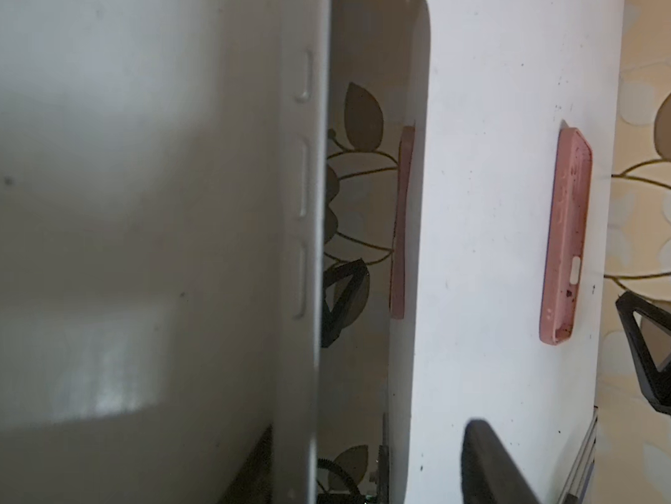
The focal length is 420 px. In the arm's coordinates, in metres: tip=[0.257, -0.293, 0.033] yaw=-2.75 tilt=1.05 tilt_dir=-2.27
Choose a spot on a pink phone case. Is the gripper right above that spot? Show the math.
Pink phone case: pixel (572, 173)
Where the gripper would land: (309, 421)
Error right in the image ~ 0.275 m
Error up in the image ~ 0.061 m
Image right, in the arm's axes = (cos(yaw), sin(yaw)) = (cos(-2.75), sin(-2.75)) = (-0.924, -0.382)
Image up, in the arm's axes = (-sin(yaw), cos(yaw)) = (0.382, -0.924)
Move = error right * image right + error up * image up = 0.275 * (-0.924, -0.382) + 0.061 * (0.382, -0.924) = (-0.231, -0.161) m
Goal = tip + move = (0.257, -0.293) + (-0.231, -0.161) = (0.026, -0.454) m
Length of the move = sqrt((-0.231)**2 + (-0.161)**2) = 0.282 m
Lined up (within 0.02 m)? 0.282 >= 0.02, so no
